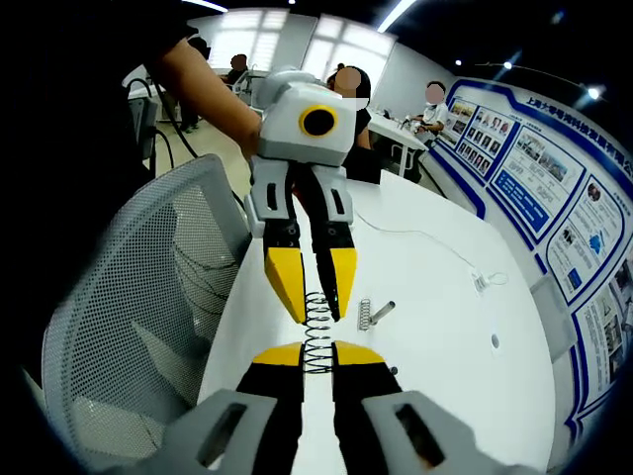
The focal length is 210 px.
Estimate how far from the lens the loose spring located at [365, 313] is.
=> 0.310 meters
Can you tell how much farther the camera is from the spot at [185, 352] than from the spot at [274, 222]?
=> 0.088 meters
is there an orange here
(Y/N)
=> N
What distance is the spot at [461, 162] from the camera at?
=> 2.706 meters
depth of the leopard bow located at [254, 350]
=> This image doesn't seem to have a leopard bow in it.
